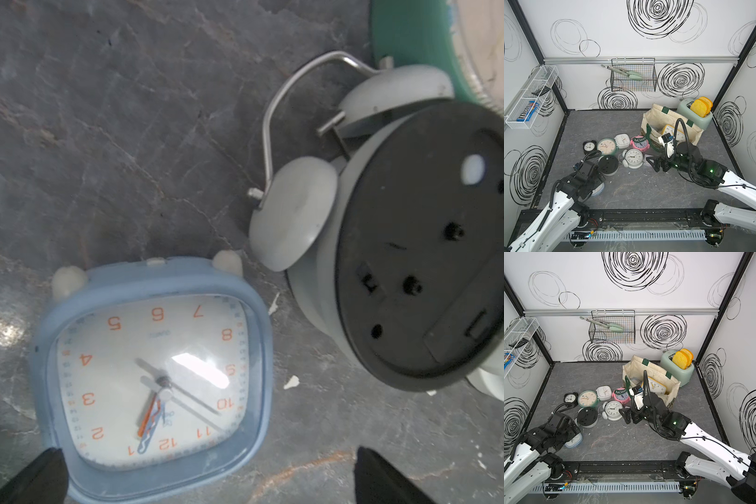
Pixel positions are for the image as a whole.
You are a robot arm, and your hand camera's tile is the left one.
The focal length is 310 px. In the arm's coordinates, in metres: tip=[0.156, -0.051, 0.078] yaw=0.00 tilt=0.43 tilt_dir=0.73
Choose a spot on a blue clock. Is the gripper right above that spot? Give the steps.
Blue clock: pixel (153, 383)
Going straight down, the gripper lands at: (184, 399)
Error right in the picture ≈ -0.012 m
Error up in the picture ≈ 0.009 m
Picture right, in the arm's axes = (cos(yaw), sin(yaw)) = (cos(0.00), sin(0.00)) = (1.000, 0.000)
Picture up, in the arm's axes = (-sin(yaw), cos(yaw)) = (0.000, 1.000)
Move = error right × picture right + error up × picture up = -0.012 × (1.000, 0.000) + 0.009 × (0.000, 1.000) = (-0.012, 0.009) m
Goal = tip + move = (0.156, -0.051) + (-0.012, 0.009) = (0.144, -0.042) m
Length of the move = √((-0.012)² + 0.009²) = 0.015 m
Lined up (within 0.02 m)? 0.015 < 0.02, so yes
